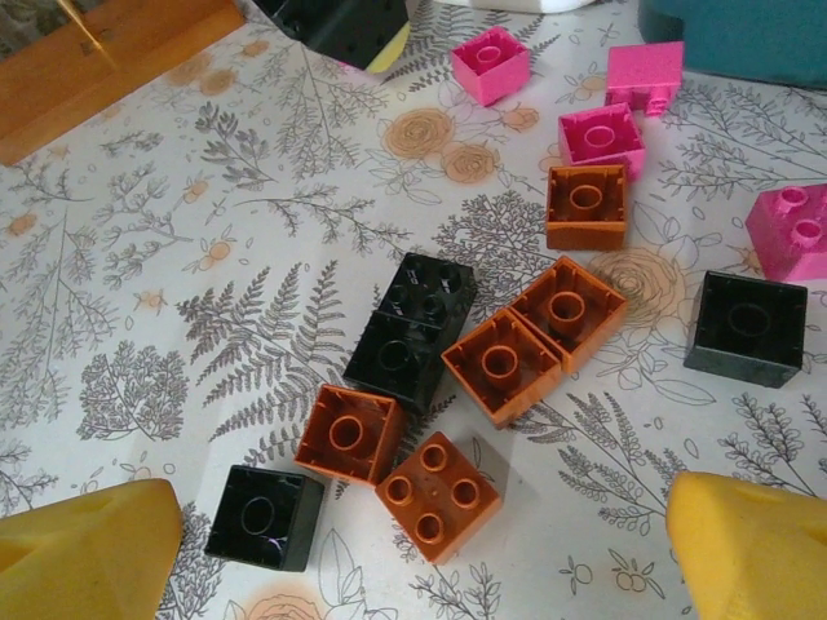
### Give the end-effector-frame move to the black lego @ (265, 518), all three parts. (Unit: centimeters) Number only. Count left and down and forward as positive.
+5.6, +7.4, +6.4

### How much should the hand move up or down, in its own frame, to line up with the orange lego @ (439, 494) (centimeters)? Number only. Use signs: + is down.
+5.7

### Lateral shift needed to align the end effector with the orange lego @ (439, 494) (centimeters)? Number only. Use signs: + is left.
-0.7

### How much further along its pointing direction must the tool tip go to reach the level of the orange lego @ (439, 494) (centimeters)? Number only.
5.9

